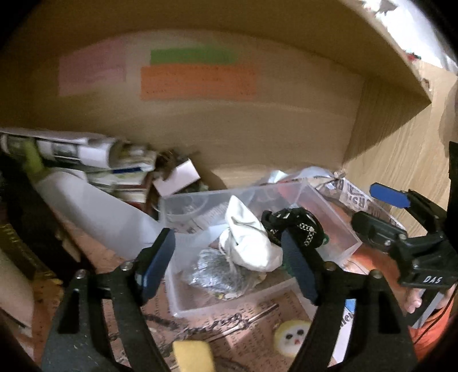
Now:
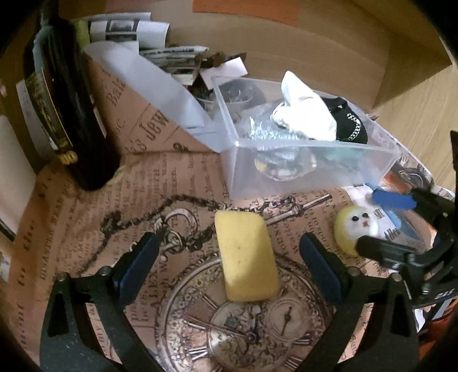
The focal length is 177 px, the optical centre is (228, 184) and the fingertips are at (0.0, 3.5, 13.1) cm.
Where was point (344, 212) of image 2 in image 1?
[281, 328]
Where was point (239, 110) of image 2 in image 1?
[194, 217]
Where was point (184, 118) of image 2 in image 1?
[142, 235]
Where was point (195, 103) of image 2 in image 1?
[149, 220]
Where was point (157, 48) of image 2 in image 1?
[104, 168]
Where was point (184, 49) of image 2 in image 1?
[131, 168]
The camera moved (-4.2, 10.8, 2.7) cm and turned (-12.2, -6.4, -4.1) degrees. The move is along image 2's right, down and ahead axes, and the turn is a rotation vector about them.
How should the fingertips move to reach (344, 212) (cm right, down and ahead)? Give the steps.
In image 1: (281, 328)
Lens distortion: too large to triangulate
Depth by eye: about 13.8 cm
Right of the camera: about 10.8 cm
Down from the camera: about 2.6 cm
From the fingertips = (right, down, depth) - fingertips = (10.8, 2.6, 13.8) - (0.0, 3.5, 13.1) = (10.8, -0.9, 0.7) cm
Is that point where the fingertips would close? no
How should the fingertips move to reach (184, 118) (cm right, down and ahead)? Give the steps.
In image 1: (142, 235)
Lens distortion: too large to triangulate
Depth by eye: about 22.6 cm
Right of the camera: about -6.2 cm
Down from the camera: about -9.2 cm
From the fingertips = (right, down, depth) - fingertips = (-6.2, -9.2, 22.6) - (0.0, 3.5, 13.1) = (-6.2, -12.7, 9.5) cm
Is that point where the fingertips would close? no
